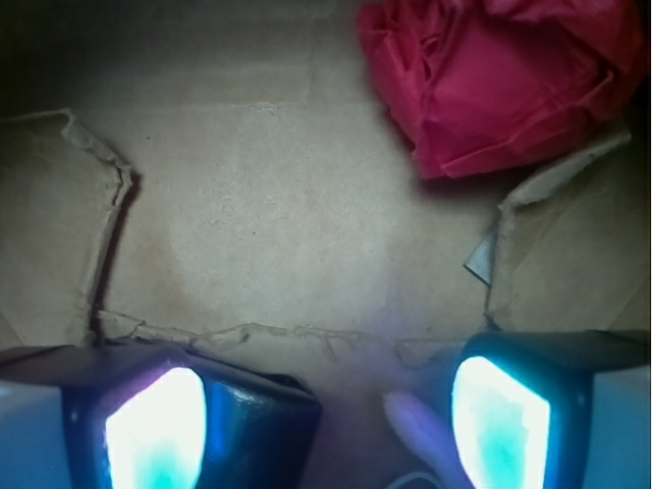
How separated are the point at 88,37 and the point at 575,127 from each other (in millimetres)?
130

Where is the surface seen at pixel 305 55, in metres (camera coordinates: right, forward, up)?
(-0.002, 0.095, 0.056)

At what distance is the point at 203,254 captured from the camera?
0.297 feet

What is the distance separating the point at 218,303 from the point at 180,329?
0.012m

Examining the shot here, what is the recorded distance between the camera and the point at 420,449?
80 mm

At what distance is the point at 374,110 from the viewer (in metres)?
0.094

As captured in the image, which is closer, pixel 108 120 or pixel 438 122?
pixel 438 122

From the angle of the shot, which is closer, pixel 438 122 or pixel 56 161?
pixel 438 122

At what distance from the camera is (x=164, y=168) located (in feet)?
0.311

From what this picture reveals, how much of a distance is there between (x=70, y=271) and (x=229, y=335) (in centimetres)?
4.8

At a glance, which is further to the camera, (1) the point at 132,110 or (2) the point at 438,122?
(1) the point at 132,110

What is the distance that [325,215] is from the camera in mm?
91

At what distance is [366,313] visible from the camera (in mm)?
86

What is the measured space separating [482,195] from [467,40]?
4.3cm

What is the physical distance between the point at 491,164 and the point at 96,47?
0.376 feet

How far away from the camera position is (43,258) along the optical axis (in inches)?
3.59

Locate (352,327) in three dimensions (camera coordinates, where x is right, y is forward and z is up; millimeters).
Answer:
(11, 86, -20)

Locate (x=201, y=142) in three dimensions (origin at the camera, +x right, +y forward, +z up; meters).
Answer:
(-0.031, 0.095, 0.031)

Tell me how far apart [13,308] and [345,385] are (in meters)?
0.096

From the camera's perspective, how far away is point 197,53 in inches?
3.77

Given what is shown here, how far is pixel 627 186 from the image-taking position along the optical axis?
8.5 cm
